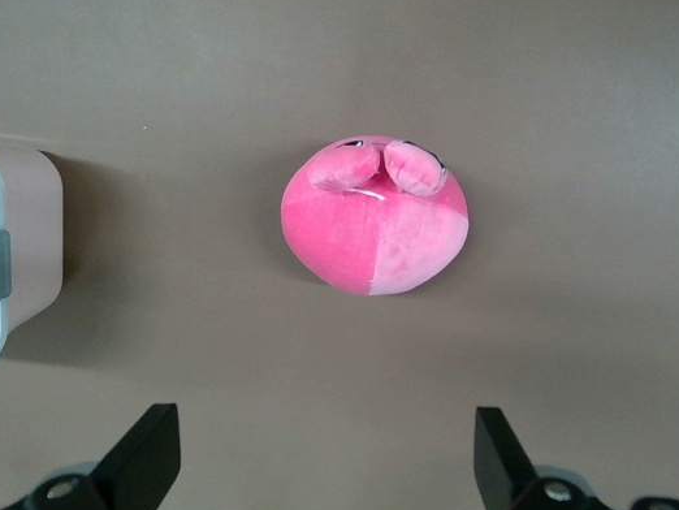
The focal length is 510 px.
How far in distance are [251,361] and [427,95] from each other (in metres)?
0.372

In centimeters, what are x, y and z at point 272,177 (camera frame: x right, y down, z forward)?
(-7.5, -8.8, 57.2)

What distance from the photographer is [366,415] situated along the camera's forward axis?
623 mm

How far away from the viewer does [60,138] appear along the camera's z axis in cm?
58.0

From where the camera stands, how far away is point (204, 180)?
57.8cm

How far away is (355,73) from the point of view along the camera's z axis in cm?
54.1

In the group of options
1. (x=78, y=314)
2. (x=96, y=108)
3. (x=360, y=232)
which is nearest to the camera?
(x=360, y=232)

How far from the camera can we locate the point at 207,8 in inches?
21.18

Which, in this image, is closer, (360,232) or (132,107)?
(360,232)

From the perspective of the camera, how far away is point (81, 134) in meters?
0.577

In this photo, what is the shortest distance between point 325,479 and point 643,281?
454 millimetres

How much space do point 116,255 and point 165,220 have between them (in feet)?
0.246

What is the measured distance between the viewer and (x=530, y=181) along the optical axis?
1.806 ft

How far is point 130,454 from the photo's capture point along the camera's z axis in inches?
4.95

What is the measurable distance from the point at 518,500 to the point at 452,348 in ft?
1.646

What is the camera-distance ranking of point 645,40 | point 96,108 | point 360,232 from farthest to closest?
1. point 96,108
2. point 645,40
3. point 360,232

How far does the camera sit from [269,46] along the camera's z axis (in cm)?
54.1

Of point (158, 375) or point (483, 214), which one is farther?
point (158, 375)

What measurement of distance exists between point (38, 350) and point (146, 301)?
15.5cm

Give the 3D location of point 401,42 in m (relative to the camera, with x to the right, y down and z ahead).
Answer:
(0.067, -0.229, 0.530)

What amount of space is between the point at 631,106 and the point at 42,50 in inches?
25.65

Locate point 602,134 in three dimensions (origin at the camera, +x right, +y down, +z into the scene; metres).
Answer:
(0.291, -0.133, 0.534)

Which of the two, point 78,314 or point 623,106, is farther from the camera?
point 78,314
